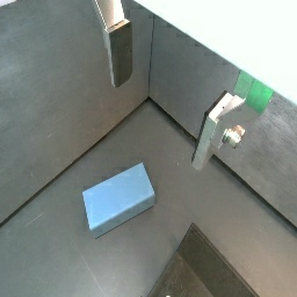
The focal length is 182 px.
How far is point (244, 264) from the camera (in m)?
0.259
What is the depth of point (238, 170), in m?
0.315
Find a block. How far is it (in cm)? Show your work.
Location: (117, 200)
Edges: (87, 216), (150, 184)
Apparent size = √((150 − 87)² + (216 − 184)²) = 71 px
Real size ≈ 9.9 cm
Distance = focal length × real size / apparent size = 182 × 9.9 / 71 = 25.4 cm
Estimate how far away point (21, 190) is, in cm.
28.8
